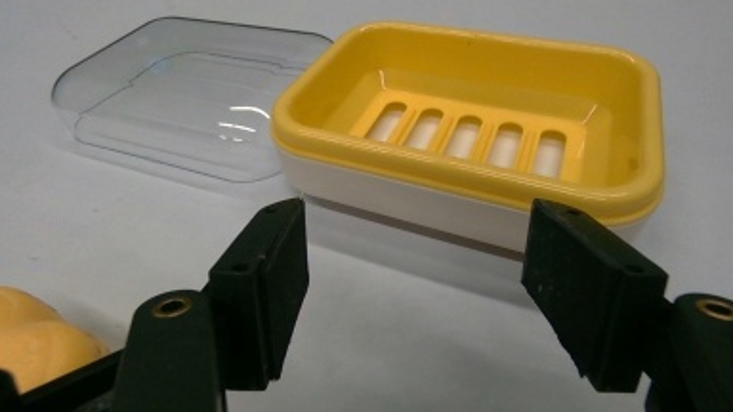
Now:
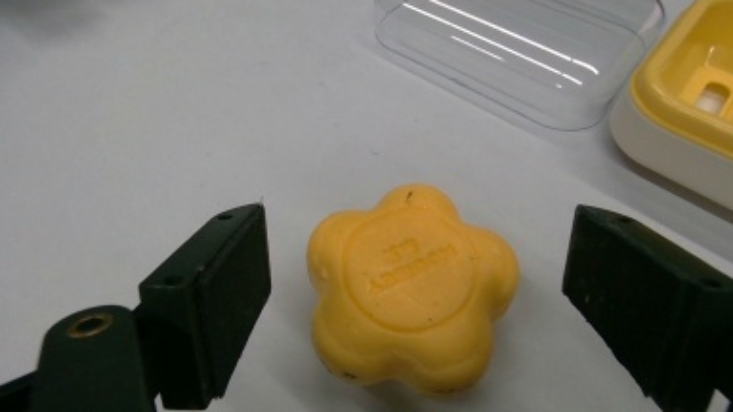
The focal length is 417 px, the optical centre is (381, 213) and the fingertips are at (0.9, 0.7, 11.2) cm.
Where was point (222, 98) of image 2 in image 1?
out of view
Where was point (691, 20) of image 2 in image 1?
[324, 59]
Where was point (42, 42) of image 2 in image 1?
out of view
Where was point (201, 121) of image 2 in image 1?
out of view
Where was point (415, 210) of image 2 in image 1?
out of view
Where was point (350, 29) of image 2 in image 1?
[38, 136]
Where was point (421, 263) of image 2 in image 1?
out of view
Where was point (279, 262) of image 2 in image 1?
out of view
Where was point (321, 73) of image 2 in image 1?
out of view
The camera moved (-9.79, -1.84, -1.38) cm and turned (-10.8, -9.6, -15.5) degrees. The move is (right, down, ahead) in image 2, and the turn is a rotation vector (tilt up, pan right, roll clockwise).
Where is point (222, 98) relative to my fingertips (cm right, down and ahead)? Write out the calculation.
Match in image 1: out of view, so can't triangulate
Depth by eye ≈ 20.5 cm
Right of the camera = (x - centre x) * depth / focal length = (222 - 381) * 20.5 / 417 = -7.8 cm
Down from the camera = (y - centre y) * depth / focal length = (98 - 213) * 20.5 / 417 = -5.7 cm
Offset = (right, down, depth) - fingertips = (-7.8, -5.7, 20.5) - (0.9, 0.7, 11.2) = (-8.7, -6.4, 9.3) cm
Between the fingers? no
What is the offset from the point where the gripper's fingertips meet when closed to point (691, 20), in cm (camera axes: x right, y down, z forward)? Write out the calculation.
Match in image 1: (324, 59)
Lens distortion: small
With the camera's turn undone = (324, 59) rotated by (10.8, 9.6, 15.5) degrees = (450, -39)
Parallax in x = 450 - 691 = -241 px
Pixels from centre = 450 - 381 = 69 px
Depth = (focal length * move right - pixels from centre * move ahead) / parallax = (417 * (-9.79) - 69 * (-1.38)) / (-241) = (-4082.43 - (-95.22)) / (-241) = -3987.21 / (-241) = 16.5 cm
Right of the camera ≈ 12.5 cm
Down from the camera ≈ -7.8 cm
Offset = (right, down, depth) - fingertips = (12.5, -7.8, 16.5) - (0.9, 0.7, 11.2) = (11.6, -8.5, 5.3) cm
Between the fingers? no
